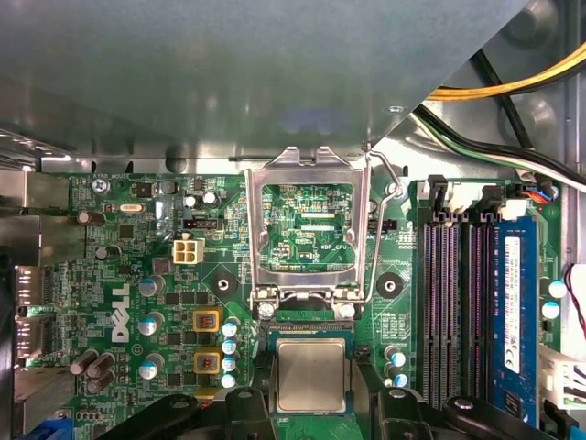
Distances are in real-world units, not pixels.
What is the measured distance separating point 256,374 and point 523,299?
10.6 centimetres

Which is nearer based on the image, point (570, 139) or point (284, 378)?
point (284, 378)

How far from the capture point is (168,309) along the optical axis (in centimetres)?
16.3

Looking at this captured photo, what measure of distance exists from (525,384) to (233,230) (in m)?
0.13

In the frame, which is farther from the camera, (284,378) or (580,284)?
(580,284)

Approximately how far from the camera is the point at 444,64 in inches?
2.76

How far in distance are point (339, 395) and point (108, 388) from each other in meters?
0.10

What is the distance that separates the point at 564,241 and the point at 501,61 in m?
0.09

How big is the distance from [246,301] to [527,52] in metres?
0.18

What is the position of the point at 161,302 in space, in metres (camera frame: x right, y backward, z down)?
(-0.059, -0.163, 0.035)

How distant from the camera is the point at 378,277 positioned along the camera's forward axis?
0.543 feet

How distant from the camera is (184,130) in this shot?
122 mm

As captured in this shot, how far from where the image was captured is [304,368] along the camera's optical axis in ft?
0.51

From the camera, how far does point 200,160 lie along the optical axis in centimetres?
17.0

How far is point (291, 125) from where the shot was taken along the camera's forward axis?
0.379ft

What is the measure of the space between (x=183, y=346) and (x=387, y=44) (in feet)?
0.48

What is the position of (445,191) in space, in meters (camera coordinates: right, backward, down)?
(0.065, -0.152, -0.014)

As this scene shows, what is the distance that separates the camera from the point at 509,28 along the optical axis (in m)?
0.18

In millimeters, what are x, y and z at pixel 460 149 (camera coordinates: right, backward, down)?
(76, -162, -34)

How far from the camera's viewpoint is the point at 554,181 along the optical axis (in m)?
0.17
